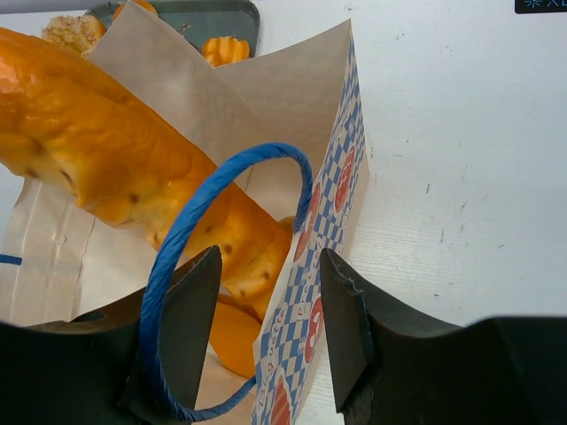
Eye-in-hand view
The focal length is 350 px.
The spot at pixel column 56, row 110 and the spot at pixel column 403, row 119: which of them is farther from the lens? the spot at pixel column 403, row 119
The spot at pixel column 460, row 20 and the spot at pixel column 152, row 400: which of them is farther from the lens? the spot at pixel column 460, row 20
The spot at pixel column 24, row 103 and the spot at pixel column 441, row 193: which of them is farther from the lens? the spot at pixel column 441, row 193
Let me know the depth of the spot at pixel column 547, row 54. 41.7 cm
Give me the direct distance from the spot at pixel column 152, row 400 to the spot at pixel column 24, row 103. 14.5 cm
